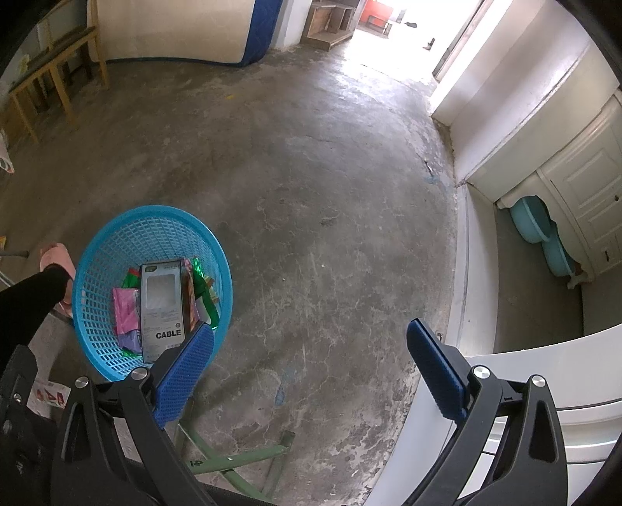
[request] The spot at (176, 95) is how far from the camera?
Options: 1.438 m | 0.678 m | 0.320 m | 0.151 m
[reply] 0.678 m
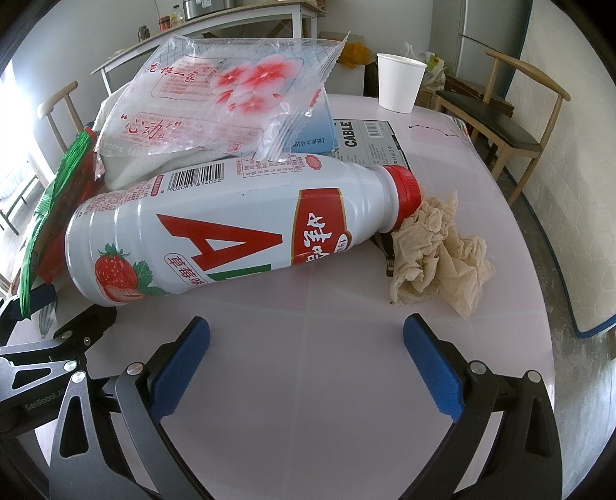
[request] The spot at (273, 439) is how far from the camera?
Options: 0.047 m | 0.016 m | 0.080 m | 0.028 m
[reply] 0.080 m
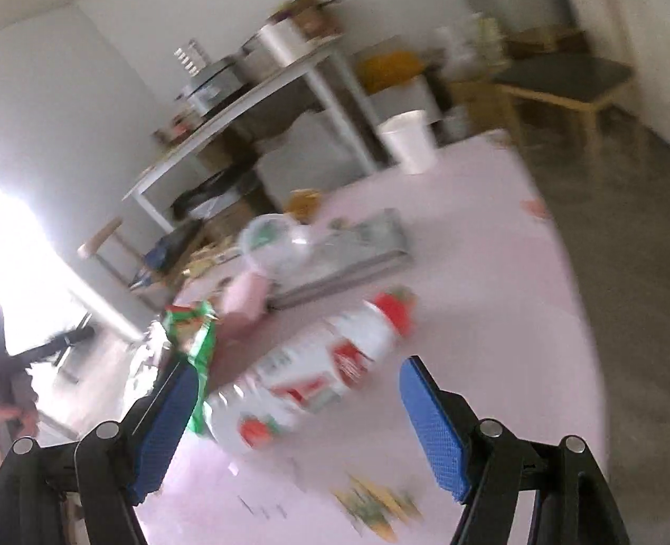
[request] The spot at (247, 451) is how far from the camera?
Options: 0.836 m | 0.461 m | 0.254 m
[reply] 0.254 m
